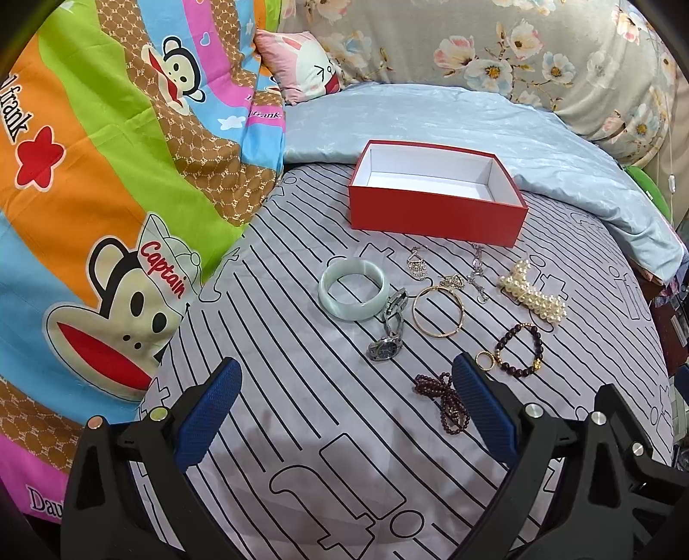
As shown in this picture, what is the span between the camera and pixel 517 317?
24.0 cm

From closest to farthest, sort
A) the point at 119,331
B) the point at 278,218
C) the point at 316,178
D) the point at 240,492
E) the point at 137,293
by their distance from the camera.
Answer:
the point at 240,492, the point at 119,331, the point at 137,293, the point at 278,218, the point at 316,178

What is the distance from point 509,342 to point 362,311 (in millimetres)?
154

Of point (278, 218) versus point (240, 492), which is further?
point (278, 218)

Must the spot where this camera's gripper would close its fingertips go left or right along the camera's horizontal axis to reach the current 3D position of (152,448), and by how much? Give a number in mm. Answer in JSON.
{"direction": "left", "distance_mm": 53}

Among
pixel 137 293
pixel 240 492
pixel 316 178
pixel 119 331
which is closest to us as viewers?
pixel 240 492

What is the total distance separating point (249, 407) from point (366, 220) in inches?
10.08

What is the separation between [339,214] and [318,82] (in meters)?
0.788

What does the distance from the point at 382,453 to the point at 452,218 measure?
0.874ft

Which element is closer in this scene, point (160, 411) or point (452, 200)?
point (160, 411)

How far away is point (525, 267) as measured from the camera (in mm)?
252

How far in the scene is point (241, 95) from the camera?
0.512 metres

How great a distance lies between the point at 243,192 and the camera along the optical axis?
47.3 centimetres

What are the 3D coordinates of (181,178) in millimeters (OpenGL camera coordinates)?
(-261, 163, -346)

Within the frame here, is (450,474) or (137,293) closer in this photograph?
(450,474)

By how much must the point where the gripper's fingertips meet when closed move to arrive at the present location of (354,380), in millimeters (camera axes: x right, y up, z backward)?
(9, -52, -87)

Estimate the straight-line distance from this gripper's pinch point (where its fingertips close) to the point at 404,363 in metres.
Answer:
0.115

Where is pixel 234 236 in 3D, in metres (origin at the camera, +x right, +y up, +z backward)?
(-0.186, 0.074, -0.420)

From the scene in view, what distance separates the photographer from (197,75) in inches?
15.06

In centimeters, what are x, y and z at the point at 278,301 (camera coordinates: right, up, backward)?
(-7.0, -2.3, -27.6)

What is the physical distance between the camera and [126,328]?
20.9 cm

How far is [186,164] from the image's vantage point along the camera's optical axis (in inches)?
13.70

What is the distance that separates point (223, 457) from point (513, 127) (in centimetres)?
100.8

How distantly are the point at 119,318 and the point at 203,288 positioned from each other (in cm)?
11.8

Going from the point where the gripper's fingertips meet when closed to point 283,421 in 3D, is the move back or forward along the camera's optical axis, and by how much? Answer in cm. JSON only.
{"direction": "forward", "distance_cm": 6.4}

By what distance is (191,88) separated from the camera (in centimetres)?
37.5

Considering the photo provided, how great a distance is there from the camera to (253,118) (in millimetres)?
531
